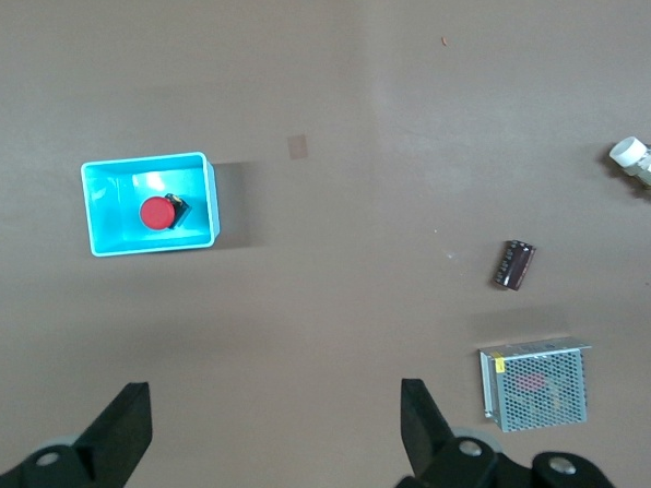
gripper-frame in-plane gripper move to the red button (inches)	left 6.1 and up 2.3
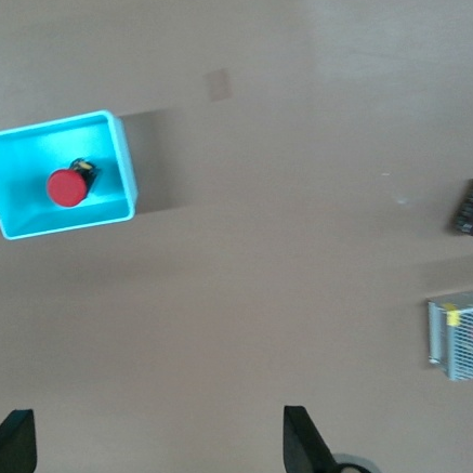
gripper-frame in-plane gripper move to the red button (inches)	left 4.3 and up 4.4
